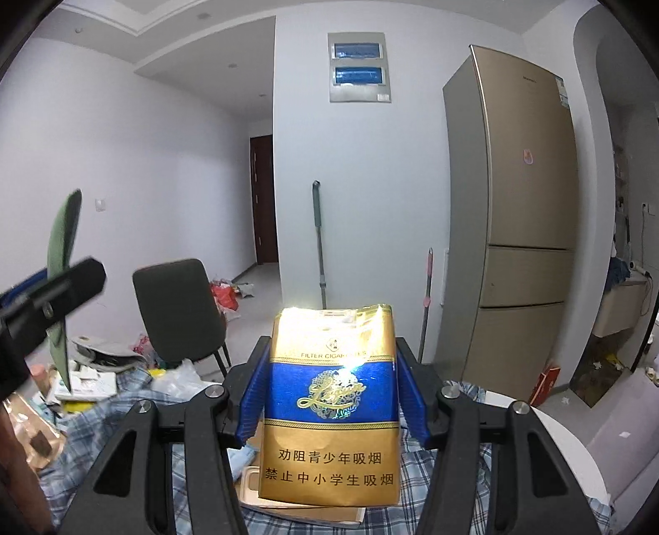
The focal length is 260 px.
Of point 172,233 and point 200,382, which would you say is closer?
point 200,382

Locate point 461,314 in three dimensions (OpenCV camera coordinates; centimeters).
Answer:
(62.6, 21.7, 108.1)

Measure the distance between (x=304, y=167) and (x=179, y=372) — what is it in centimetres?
114.4

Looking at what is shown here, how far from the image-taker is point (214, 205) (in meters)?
2.898

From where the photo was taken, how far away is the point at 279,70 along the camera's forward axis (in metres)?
1.127

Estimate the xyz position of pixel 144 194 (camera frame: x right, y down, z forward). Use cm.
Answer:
(-154.7, -62.5, 167.6)

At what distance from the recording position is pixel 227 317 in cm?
236.8

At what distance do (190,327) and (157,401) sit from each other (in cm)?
78.2

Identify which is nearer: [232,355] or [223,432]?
[223,432]

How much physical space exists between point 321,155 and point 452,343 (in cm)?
120.5

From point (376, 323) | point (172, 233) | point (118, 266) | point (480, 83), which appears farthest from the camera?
point (172, 233)

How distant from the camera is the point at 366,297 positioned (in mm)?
1432

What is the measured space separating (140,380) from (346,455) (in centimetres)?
57.6

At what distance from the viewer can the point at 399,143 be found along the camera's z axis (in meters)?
1.194

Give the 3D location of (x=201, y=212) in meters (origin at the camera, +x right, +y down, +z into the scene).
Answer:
(-1.455, -0.639, 2.619)

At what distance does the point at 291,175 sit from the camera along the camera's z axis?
1.303m

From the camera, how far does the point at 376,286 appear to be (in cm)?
141.0

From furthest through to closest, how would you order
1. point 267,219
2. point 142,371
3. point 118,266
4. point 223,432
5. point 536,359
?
point 267,219
point 118,266
point 536,359
point 142,371
point 223,432

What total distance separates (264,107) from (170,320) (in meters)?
3.252

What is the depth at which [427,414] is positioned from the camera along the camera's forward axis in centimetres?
6.6

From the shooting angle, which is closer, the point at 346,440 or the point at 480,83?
the point at 346,440

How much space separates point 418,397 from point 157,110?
8.758 feet

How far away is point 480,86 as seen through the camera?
64.8 centimetres
